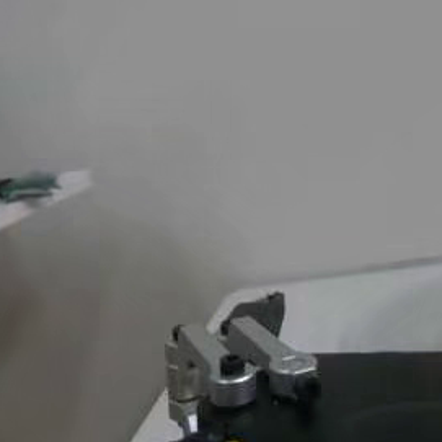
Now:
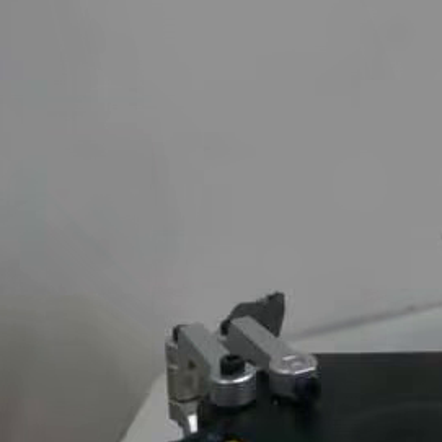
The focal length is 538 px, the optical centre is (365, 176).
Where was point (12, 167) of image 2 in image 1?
[110, 85]
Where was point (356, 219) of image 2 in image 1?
[428, 159]
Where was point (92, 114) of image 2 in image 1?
[183, 39]
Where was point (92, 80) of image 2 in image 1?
[185, 6]
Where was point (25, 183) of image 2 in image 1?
[120, 101]
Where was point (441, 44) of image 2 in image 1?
out of view
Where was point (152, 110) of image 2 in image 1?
[239, 38]
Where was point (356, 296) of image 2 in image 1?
[421, 235]
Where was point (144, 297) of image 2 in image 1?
[221, 218]
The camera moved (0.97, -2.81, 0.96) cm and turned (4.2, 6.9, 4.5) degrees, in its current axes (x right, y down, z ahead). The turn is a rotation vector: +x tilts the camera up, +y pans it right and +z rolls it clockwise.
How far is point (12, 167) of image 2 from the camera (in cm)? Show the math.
Match in image 1: (110, 85)
Lens distortion: too large to triangulate
Estimated depth ≈ 65.8 cm
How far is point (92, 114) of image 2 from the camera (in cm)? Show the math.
Match in image 1: (183, 39)
Lens distortion: small
Corrected for the turn = (183, 39) rotated by (-4.2, -6.9, -4.5) degrees = (102, 92)
Disparity in y = 92 - 114 = -22 px
Pixels from centre = 92 - 176 = -84 px
Depth = (focal length * move down - pixels from centre * move ahead) / disparity = (538 * (-2.81) - (-84) * 0.96) / (-22) = (-1511.78 - (-80.64)) / (-22) = -1431.14 / (-22) = 65.1 cm
